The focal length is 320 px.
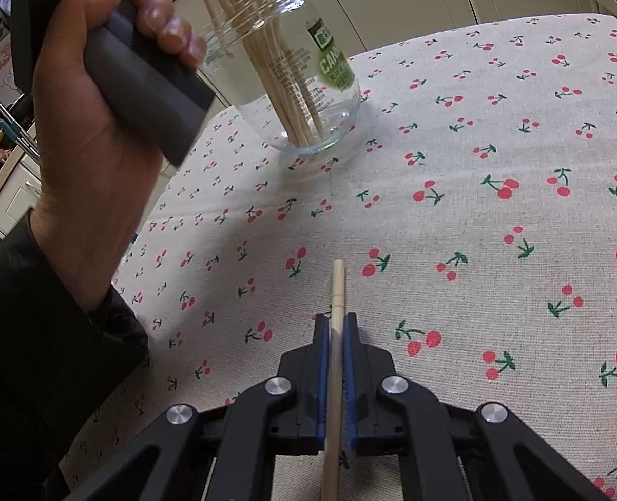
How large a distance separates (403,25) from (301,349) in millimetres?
978

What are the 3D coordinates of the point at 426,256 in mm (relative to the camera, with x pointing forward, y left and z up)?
(127, -50, -2)

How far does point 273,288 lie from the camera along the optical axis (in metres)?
0.168

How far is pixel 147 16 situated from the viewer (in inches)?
4.11

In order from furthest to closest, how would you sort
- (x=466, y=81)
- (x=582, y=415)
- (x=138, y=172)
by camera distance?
(x=466, y=81) → (x=138, y=172) → (x=582, y=415)

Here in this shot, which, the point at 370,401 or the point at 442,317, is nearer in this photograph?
the point at 370,401

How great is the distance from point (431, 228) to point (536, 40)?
0.194 meters

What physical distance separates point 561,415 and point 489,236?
77mm

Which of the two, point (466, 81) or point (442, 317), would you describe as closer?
point (442, 317)

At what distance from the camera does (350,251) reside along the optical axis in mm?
152

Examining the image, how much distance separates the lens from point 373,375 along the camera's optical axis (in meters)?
0.083

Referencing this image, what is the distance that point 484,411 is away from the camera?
6.0 centimetres

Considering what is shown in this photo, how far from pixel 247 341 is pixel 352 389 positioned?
9.1cm

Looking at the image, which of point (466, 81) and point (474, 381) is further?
point (466, 81)

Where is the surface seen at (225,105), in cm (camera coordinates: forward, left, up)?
(133.6, 40.3, 67.3)

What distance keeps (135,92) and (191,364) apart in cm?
14.8

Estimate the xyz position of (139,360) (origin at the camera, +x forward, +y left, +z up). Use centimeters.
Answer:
(20.0, 12.6, -8.1)

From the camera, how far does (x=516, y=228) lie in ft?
0.353

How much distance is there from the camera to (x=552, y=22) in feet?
0.492

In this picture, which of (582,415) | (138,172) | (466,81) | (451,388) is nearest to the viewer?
(582,415)

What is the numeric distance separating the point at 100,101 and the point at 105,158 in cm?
2.6

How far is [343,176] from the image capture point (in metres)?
0.188

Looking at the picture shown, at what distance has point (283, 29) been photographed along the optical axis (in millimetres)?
149
